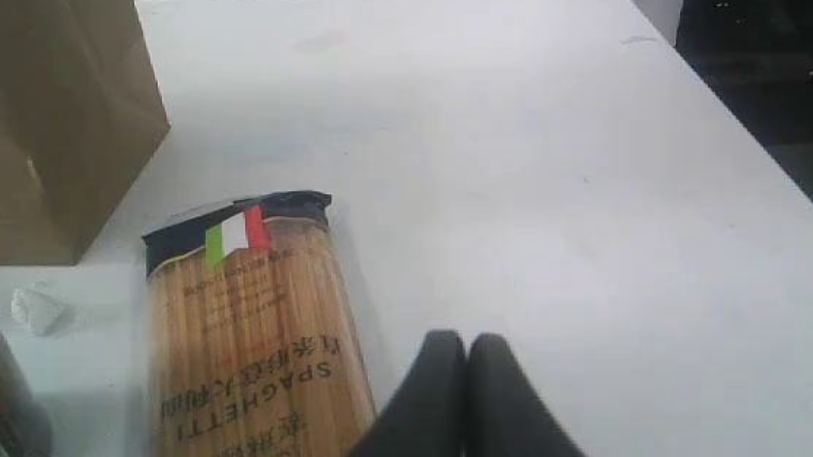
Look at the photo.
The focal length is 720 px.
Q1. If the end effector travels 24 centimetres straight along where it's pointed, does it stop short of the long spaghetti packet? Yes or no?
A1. no

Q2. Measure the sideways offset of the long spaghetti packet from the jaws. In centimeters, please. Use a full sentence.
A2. Seen from the wrist camera, the long spaghetti packet is offset from the fingertips by 7.8 centimetres to the left.

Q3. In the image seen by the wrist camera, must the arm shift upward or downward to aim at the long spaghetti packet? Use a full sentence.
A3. For the jaws to point directly at the long spaghetti packet, the camera frame direction is down.

